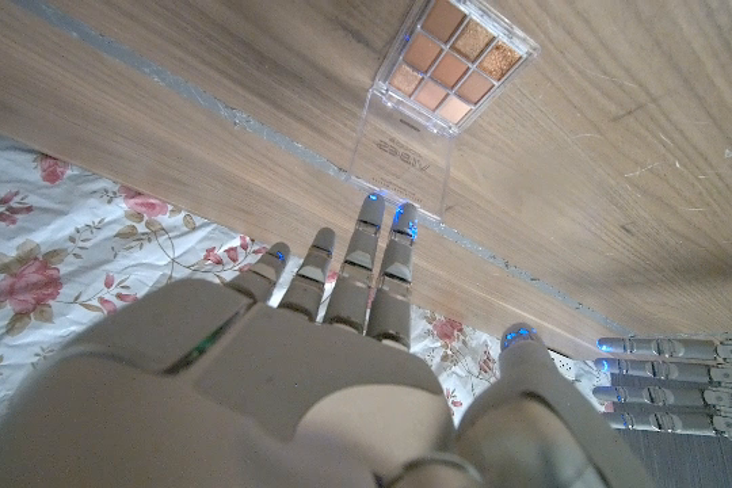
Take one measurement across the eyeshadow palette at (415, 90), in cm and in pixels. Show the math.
True span ≈ 7.0 cm
Opposite edges: (379, 69), (470, 123)
Apparent span = √((470 − 379)² + (123 − 69)²) = 106 px
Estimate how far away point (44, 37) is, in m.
0.23
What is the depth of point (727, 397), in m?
0.28
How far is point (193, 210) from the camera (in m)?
0.45
